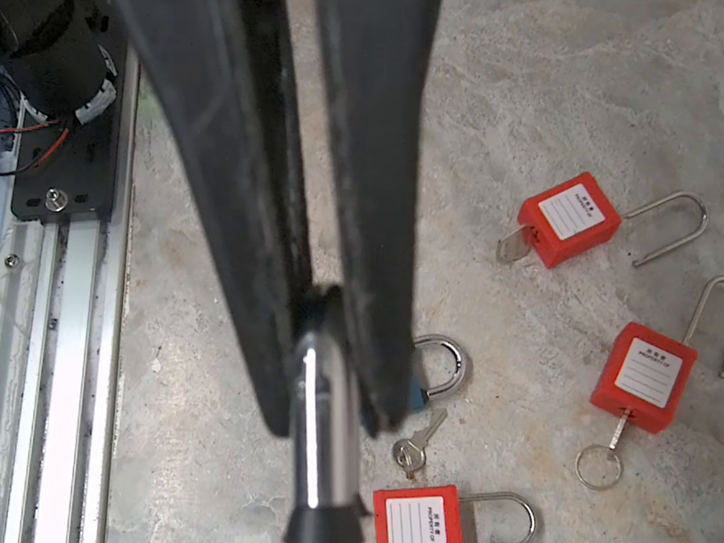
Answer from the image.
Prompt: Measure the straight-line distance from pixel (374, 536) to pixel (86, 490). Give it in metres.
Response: 0.177

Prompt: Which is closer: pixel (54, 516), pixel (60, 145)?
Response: pixel (54, 516)

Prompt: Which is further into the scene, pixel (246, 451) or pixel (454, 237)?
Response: pixel (454, 237)

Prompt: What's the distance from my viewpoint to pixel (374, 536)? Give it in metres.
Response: 0.320

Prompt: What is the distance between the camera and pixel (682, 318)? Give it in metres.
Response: 0.375

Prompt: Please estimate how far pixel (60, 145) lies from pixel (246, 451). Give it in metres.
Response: 0.251

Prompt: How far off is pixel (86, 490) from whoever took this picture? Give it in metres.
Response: 0.340

